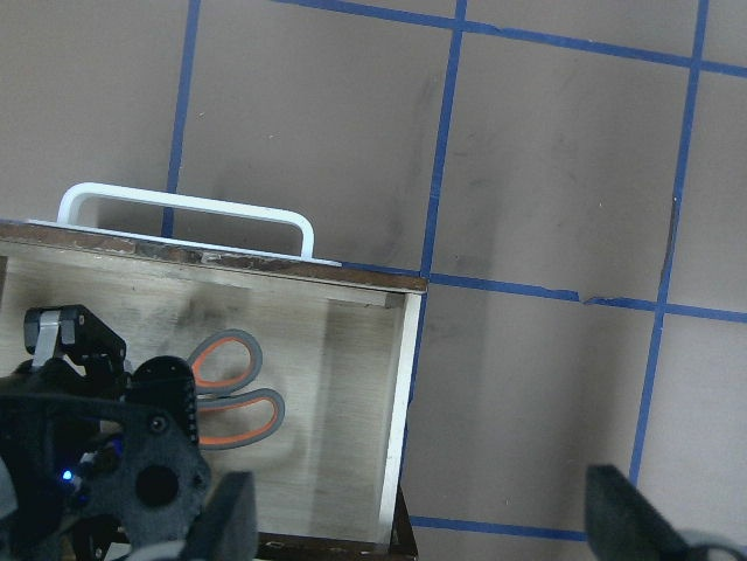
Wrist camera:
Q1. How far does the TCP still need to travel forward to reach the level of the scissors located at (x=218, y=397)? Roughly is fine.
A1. approx. 23 centimetres

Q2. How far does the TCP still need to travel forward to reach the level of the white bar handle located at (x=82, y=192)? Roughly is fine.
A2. approx. 21 centimetres

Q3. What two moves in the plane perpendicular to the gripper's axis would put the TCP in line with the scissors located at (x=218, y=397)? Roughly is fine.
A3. 13 centimetres left; 5 centimetres down

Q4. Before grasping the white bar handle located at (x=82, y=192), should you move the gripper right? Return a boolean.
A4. false

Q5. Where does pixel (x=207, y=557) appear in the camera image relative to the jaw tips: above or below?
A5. below

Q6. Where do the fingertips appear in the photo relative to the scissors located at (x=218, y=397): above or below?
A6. below

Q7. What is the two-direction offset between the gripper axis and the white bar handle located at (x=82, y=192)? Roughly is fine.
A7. 21 centimetres left; 10 centimetres up

